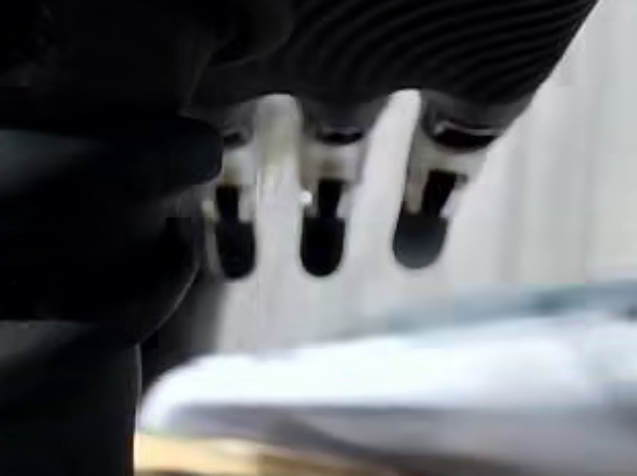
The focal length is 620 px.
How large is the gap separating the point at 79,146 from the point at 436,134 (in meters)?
0.092

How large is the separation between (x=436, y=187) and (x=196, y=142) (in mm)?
97

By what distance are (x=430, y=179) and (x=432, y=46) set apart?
6.2cm

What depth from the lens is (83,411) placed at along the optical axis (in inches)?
2.54

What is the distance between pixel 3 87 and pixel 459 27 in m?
0.062

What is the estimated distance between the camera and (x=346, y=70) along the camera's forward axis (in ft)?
0.328

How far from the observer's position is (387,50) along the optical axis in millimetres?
97

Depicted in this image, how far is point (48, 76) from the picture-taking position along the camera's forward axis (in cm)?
5.7

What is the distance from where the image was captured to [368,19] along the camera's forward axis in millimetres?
89

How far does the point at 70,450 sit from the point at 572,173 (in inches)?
30.72

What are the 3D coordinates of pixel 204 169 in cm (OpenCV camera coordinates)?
(-1.3, -0.8, 7.2)

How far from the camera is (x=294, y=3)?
0.082 m

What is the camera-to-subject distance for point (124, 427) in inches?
2.87

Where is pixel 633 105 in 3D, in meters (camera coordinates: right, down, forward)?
(0.333, -0.135, 0.745)

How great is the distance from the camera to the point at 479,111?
12.0cm

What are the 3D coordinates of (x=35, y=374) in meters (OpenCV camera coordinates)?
(-0.028, 0.013, 0.057)

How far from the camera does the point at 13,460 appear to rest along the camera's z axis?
2.37 inches
